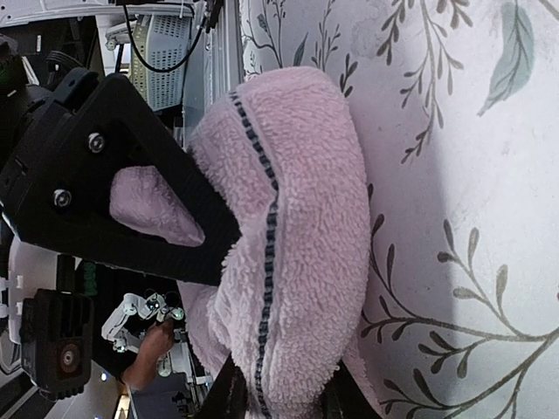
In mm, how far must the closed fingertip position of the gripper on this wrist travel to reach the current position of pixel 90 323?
104

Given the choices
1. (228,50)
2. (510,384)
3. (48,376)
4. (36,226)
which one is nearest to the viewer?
(510,384)

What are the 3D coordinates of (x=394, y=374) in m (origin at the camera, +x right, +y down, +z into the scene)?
(0.036, 0.053, 0.080)

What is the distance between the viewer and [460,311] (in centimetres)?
6.0

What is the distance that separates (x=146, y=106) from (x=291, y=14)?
0.100m

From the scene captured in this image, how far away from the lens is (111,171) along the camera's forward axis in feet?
0.284

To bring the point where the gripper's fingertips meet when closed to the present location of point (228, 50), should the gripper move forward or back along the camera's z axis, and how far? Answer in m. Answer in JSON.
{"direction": "forward", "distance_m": 0.177}

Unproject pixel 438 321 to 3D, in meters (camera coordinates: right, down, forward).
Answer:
(0.041, 0.030, 0.066)

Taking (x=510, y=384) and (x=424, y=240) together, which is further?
(x=424, y=240)

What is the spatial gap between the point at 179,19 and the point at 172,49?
0.090 metres

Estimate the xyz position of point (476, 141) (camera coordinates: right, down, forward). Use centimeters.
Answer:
(4.4, -1.5, 5.5)

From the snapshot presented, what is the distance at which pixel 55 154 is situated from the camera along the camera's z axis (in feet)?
0.236

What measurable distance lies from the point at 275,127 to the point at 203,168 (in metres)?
0.025

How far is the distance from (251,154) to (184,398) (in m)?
4.032

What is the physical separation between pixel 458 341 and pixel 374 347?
0.117 feet

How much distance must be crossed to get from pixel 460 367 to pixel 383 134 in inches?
2.70

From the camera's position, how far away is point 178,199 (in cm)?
8.4

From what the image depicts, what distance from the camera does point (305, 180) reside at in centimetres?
7.6

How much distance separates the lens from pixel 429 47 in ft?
0.209

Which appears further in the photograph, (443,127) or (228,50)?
(228,50)

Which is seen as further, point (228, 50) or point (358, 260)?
point (228, 50)

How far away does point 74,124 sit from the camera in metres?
0.075

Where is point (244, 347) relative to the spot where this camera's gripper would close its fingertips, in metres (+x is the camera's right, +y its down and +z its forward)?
(-0.011, -0.016, -0.023)

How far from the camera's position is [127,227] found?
0.089m

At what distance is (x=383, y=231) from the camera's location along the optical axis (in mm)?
87

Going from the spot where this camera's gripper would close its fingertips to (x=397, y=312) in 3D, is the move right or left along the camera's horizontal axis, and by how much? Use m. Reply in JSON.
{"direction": "right", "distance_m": 0.034}

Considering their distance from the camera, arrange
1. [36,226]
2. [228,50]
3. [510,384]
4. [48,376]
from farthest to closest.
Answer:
[228,50], [48,376], [36,226], [510,384]
